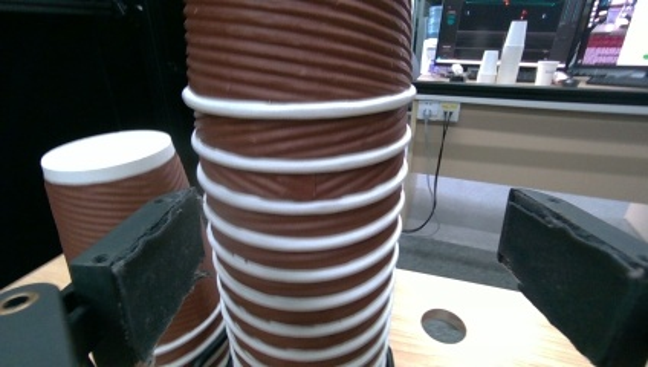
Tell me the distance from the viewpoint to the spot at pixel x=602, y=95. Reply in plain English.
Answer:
I'd say 0.93 m.
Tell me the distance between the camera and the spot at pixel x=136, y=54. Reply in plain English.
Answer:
Maybe 1.25 m.
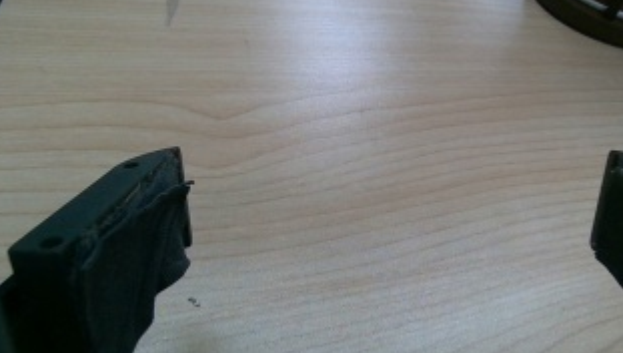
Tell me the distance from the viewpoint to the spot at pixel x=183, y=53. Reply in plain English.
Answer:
I'd say 0.19 m.
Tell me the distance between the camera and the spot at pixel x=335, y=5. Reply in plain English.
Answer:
Maybe 0.24 m.
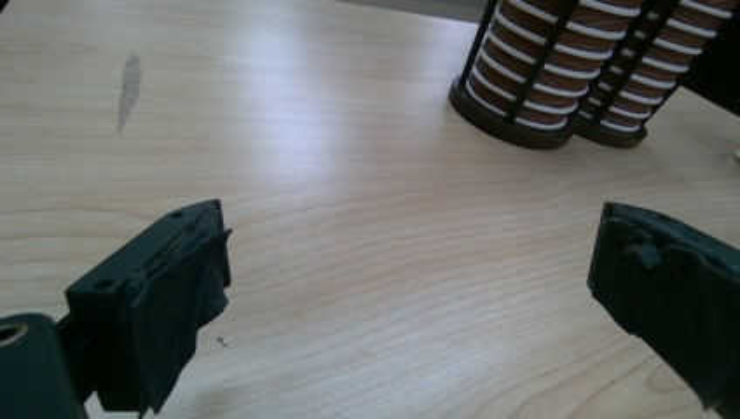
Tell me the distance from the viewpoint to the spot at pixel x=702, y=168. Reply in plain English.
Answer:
I'd say 0.35 m.
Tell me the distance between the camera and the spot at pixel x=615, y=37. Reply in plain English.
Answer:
Maybe 0.24 m.
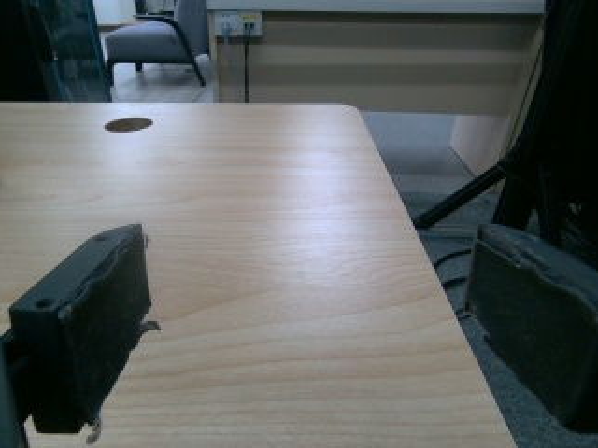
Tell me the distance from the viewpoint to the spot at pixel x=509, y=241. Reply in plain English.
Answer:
I'd say 0.09 m.
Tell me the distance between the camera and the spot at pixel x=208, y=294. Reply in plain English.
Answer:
Maybe 0.20 m.
